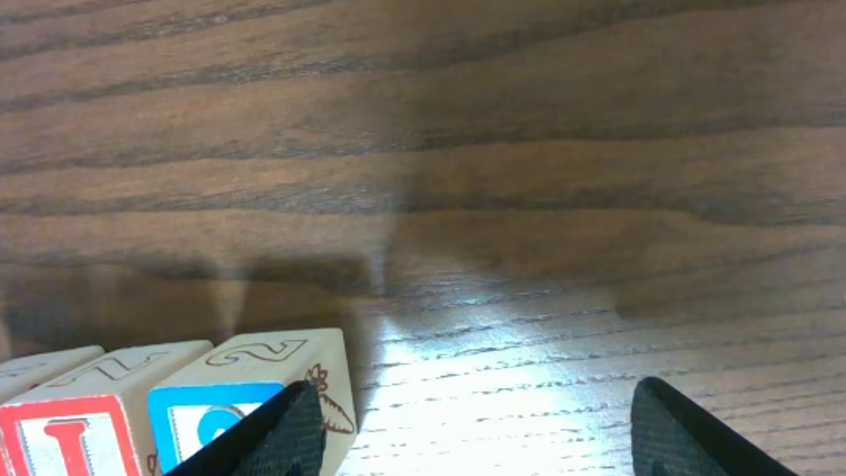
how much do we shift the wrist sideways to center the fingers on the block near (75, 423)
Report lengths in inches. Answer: left by 3 in
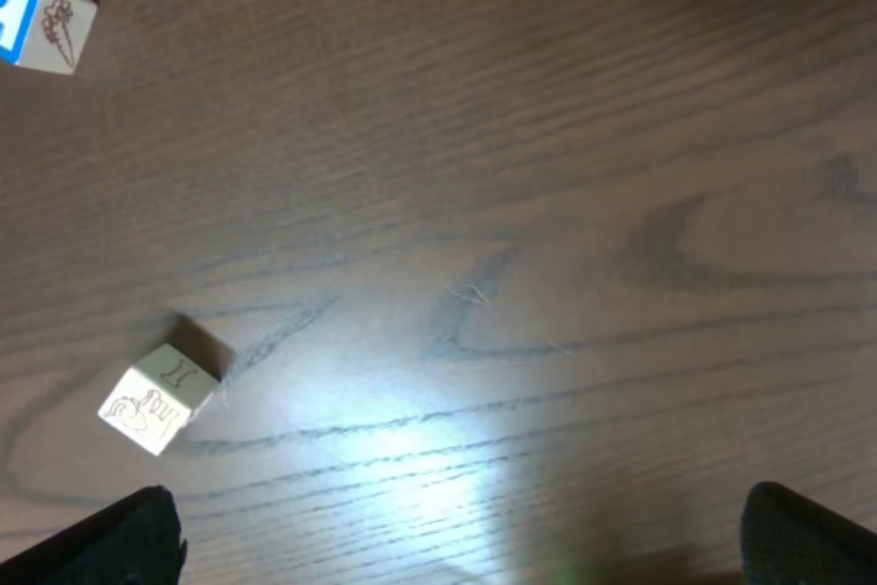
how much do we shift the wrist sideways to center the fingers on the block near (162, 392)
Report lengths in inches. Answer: left by 5 in
